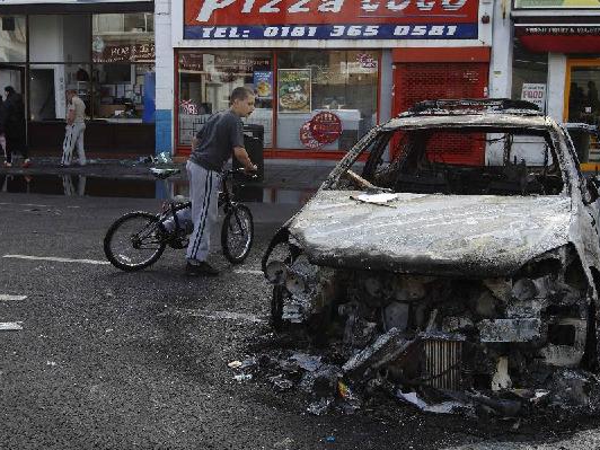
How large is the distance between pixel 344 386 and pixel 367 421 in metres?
0.31

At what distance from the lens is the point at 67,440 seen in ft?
12.7

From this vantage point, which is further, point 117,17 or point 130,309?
point 117,17

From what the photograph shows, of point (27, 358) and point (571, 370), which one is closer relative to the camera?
point (571, 370)

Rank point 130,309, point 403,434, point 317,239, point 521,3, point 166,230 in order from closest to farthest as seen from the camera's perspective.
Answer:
point 403,434 → point 317,239 → point 130,309 → point 166,230 → point 521,3

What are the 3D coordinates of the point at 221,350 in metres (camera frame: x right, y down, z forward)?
(-0.53, 0.85, 5.29)

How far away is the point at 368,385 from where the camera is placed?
14.2 ft

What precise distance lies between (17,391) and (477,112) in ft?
13.4

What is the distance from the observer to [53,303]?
21.1ft

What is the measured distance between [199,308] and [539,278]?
3.03 metres

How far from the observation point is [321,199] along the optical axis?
222 inches

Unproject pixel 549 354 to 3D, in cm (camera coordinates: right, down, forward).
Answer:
(138, 72, 426)

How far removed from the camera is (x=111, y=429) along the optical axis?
4.01 meters

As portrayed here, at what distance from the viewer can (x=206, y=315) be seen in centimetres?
615

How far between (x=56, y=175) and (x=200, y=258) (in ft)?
34.9

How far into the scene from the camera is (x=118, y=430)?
4.00m

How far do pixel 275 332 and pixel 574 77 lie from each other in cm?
1419

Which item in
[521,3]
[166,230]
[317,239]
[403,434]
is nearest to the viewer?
[403,434]

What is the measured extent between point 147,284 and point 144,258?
2.09 feet

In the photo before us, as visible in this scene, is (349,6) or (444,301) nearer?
(444,301)

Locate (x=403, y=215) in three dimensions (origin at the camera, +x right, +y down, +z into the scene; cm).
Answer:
(67, -6, 498)

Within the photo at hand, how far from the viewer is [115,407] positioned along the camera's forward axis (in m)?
4.29

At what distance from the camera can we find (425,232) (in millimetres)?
4582
